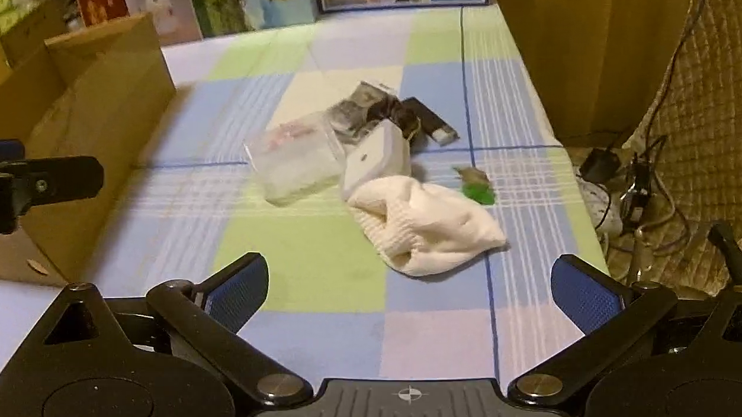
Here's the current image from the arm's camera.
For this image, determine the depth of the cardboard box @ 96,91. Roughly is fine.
roughly 38 cm
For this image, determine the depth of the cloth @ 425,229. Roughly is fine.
roughly 31 cm
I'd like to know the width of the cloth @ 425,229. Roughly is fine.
roughly 8 cm
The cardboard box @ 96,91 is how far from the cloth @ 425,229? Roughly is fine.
roughly 37 cm
